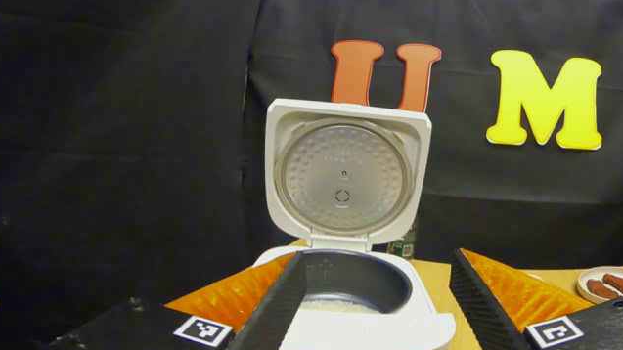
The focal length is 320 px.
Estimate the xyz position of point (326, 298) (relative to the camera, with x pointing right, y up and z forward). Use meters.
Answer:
(0.013, -0.254, 0.527)

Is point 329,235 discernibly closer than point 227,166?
Yes

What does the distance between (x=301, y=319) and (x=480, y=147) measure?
663 millimetres

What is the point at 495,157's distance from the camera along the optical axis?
692 mm

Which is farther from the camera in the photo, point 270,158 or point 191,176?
point 191,176

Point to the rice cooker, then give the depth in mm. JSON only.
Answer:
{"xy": [354, 340], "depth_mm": 232}

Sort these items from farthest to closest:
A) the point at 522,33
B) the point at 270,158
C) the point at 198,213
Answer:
the point at 198,213 > the point at 522,33 > the point at 270,158

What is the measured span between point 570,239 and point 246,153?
96.4 centimetres

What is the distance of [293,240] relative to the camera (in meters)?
0.94

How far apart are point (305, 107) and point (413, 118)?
14.5 centimetres

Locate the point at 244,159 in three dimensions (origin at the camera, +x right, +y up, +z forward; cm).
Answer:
(-20.1, 4.5, 92.6)

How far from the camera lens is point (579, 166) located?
0.58 meters

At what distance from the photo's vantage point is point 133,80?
65.7 cm

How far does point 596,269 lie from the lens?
1.587 feet

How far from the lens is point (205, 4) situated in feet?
2.35

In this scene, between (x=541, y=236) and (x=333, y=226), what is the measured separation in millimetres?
592

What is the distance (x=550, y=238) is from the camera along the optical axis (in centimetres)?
64.3

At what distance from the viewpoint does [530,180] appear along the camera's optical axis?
655 millimetres
